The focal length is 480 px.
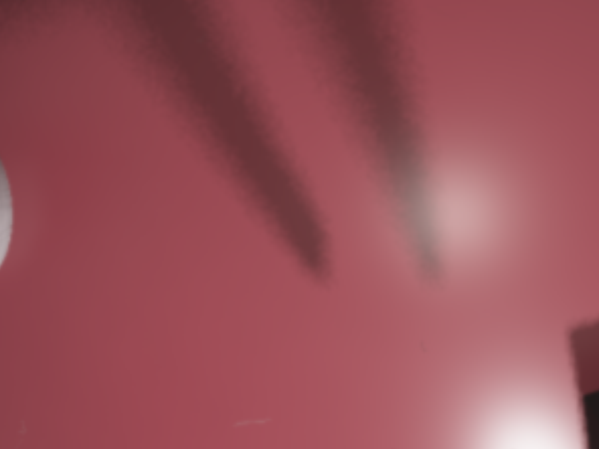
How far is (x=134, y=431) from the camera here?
147mm

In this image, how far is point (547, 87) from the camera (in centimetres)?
10.3

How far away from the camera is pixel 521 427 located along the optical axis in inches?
4.66

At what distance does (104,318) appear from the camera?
0.461 ft

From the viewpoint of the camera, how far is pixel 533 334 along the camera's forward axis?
11.3 cm

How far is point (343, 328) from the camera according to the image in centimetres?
12.4

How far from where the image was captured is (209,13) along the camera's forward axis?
0.118m

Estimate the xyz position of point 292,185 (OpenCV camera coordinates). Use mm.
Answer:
(-2, -10, 121)

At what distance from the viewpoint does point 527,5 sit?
10.0 cm

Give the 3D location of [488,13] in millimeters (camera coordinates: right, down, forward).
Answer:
(42, -53, 103)

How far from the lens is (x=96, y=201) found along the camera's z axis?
13.4cm
